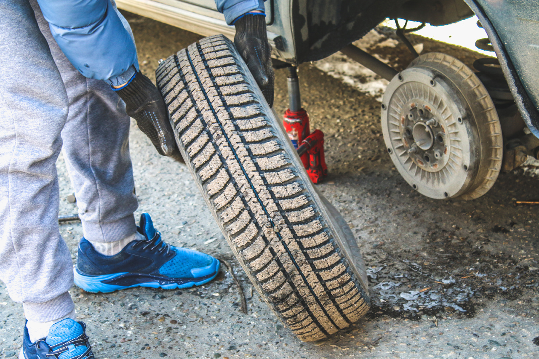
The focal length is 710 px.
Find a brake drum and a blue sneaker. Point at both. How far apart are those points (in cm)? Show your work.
Brake drum: at (442, 128), depth ≈ 148.5 cm
Blue sneaker: at (142, 264), depth ≈ 150.0 cm
Gap in the image plane ≈ 68.8 cm
Depth gap = 150.0 − 148.5 = 1.5 cm
Straight-line distance = √(gap in the image plane² + depth gap²) = √(68.8² + 1.5²) = 68.8 cm
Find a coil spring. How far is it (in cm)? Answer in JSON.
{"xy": [492, 72], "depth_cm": 145.4}
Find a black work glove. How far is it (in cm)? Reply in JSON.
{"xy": [256, 51], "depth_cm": 137.2}
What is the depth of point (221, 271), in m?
1.540
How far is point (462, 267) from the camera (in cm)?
148.1
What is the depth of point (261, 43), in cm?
138.1
